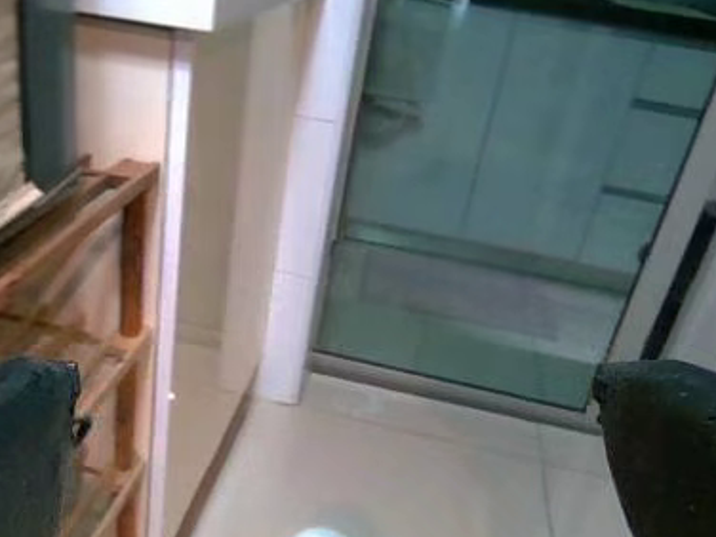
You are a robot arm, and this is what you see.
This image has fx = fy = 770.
The point at <277, 256> sits 123.7 centimeters from the camera.
The distance between the camera and the point at <218, 513> comes out to 110.2 centimeters.
Ranking the point at <111, 444> and the point at <667, 219> by depth, the farther comes out as the point at <667, 219>.
A straight line from the point at <218, 513> to the point at <277, 256> would be 40.7 centimeters long.
Between the point at <644, 505> and the point at <143, 244>, the more distant from the lens is the point at <143, 244>.
In camera coordinates, the point at <711, 440> has a depth of 7.9 centimeters.
The vector from the point at <667, 219> to the point at <644, 505> has a length of 128.4 centimeters.
The distance from the point at <111, 444> to the point at <711, 440> is 81.0 centimeters.
